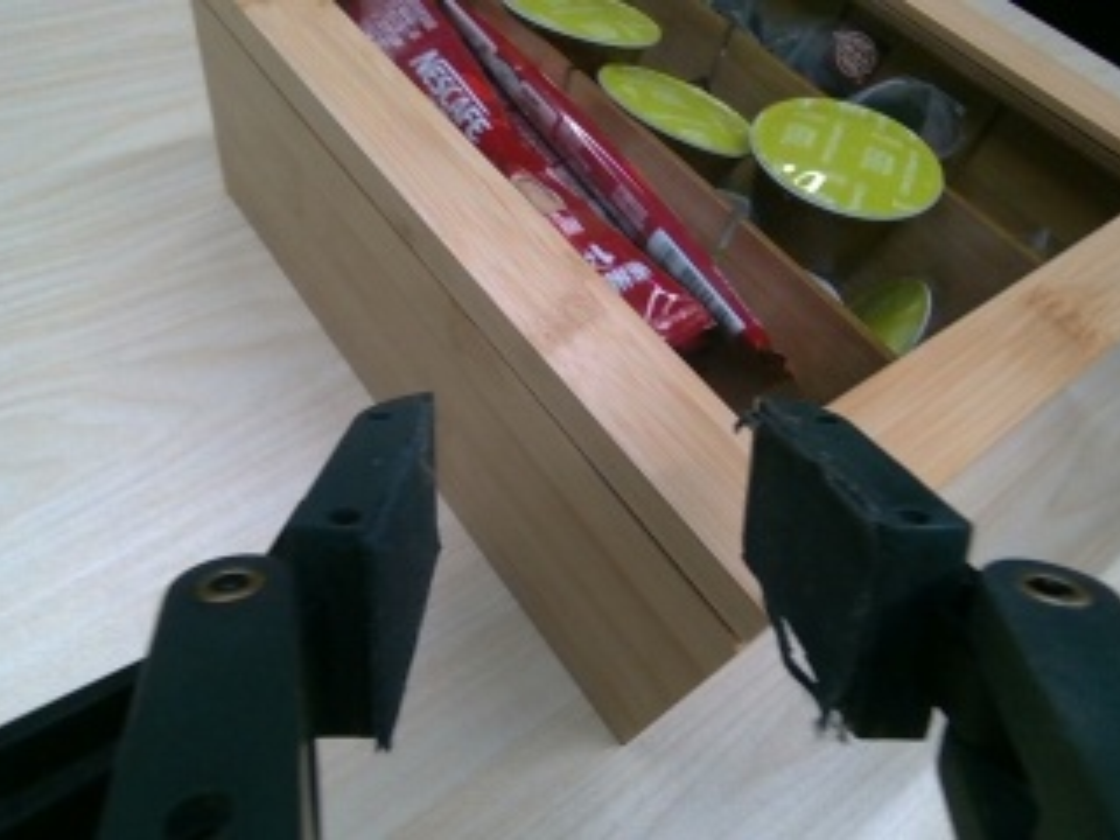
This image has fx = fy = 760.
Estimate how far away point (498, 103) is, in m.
0.20
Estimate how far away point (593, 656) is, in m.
0.18
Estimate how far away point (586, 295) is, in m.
0.15
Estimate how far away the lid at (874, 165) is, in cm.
20.2
